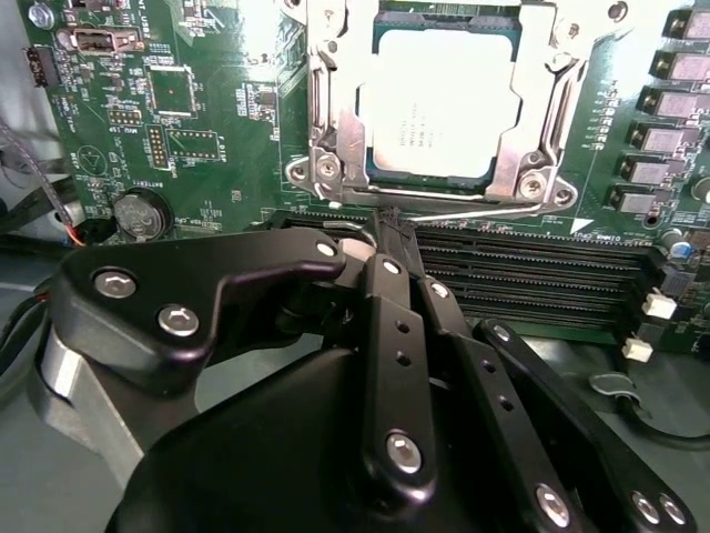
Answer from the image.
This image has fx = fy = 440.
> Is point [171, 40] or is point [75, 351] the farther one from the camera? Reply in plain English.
Point [171, 40] is deeper.
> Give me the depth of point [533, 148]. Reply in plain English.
I'd estimate 14.0 centimetres.
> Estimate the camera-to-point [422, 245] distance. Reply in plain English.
I'd say 16.8 centimetres.
